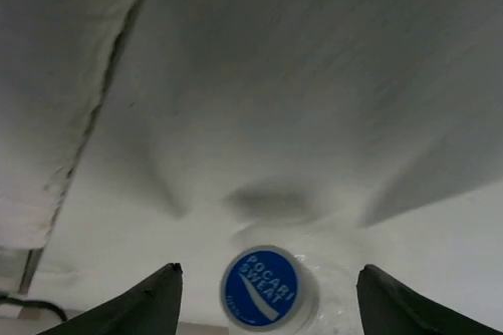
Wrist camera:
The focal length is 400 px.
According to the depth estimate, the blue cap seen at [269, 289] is 11.7 cm from the camera.
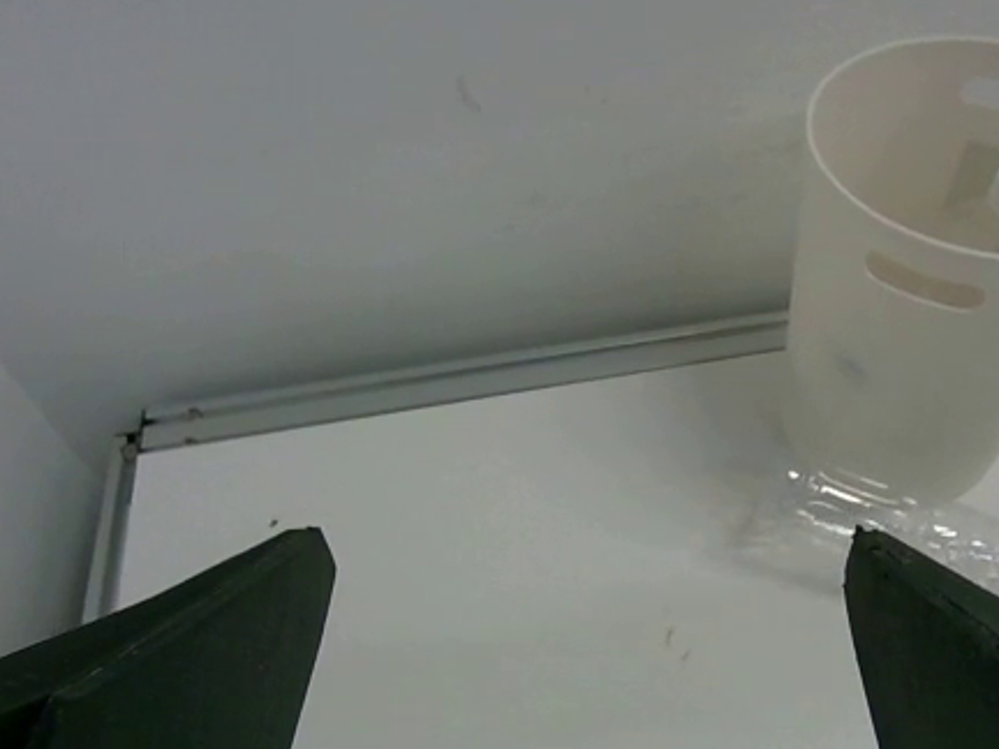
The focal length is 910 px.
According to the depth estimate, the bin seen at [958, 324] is 45.5 cm from the camera.
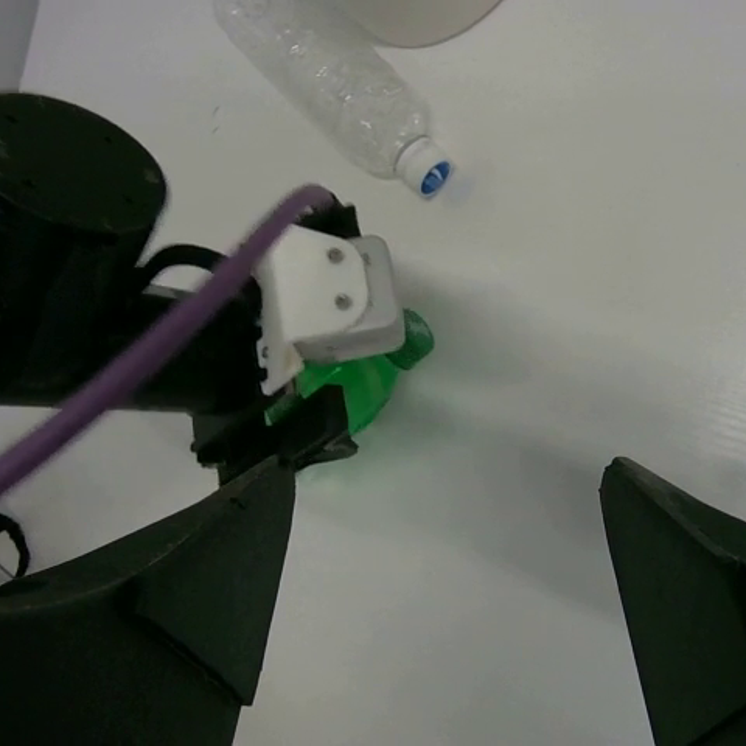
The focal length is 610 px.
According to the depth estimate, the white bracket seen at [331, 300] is 22.5 cm from the camera.
